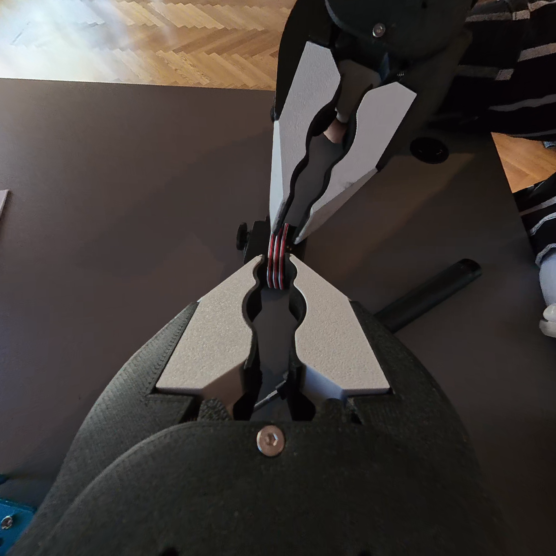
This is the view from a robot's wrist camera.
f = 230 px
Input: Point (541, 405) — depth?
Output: 14.4 cm
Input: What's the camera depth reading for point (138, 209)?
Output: 19.7 cm
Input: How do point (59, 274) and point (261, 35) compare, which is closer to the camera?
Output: Point (59, 274)
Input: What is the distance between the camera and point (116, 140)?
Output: 22.6 cm
